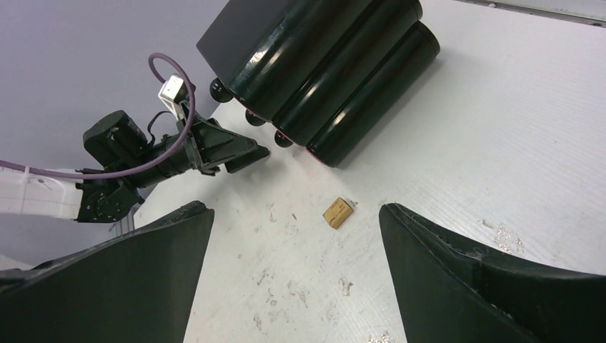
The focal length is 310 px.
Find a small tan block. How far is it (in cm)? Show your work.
Location: (339, 211)
Edges: (328, 223), (346, 203)
Apparent size = sqrt((346 - 328)**2 + (223 - 203)**2) = 27 px
True size ~ 3.2 cm
Distance from the camera = focal length * true size / apparent size = 310 * 3.2 / 27 = 36.7 cm
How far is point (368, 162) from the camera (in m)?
0.39
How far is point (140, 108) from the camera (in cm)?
67.1
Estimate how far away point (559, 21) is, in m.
0.31
